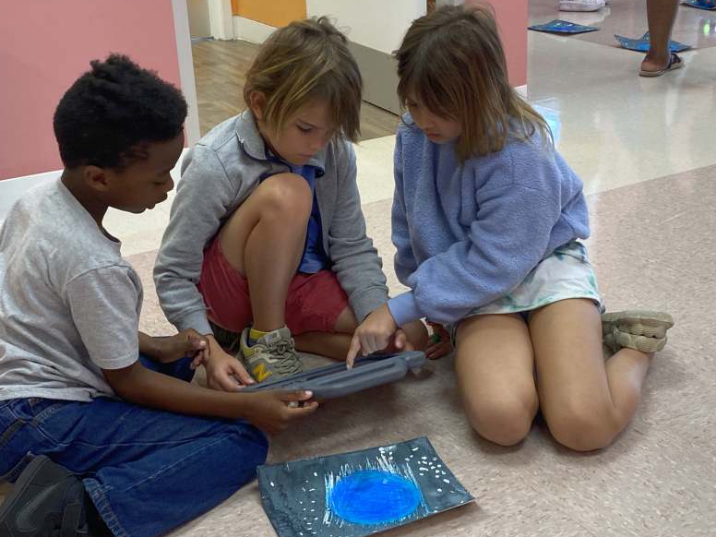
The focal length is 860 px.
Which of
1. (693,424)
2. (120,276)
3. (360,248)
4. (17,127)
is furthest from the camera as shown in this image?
(17,127)

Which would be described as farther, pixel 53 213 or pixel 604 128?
pixel 604 128

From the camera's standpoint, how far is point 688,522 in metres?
0.96

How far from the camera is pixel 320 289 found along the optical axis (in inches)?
52.4

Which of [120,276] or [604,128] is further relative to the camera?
[604,128]

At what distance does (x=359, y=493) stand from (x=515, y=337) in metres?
0.31

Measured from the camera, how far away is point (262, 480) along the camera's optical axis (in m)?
1.04

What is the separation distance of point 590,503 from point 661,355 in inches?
14.8

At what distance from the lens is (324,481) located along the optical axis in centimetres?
104

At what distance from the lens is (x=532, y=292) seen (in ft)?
3.92

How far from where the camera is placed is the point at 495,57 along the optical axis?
3.59ft

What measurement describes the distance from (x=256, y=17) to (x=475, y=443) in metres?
3.01

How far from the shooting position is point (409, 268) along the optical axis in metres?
1.33

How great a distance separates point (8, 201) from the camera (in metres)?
1.96

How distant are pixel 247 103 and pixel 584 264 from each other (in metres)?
0.53

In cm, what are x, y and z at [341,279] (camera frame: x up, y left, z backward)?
(-2, 2, -133)

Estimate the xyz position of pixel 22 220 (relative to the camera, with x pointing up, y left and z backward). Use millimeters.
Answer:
(55, 382, -980)

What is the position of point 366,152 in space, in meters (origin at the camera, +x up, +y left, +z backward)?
(0.31, -0.02, -2.33)

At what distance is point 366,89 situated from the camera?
2805 mm

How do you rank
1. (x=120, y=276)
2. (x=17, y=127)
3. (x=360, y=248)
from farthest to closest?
1. (x=17, y=127)
2. (x=360, y=248)
3. (x=120, y=276)

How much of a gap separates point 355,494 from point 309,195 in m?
0.43

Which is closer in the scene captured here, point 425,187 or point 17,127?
point 425,187

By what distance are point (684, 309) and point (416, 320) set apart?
455mm
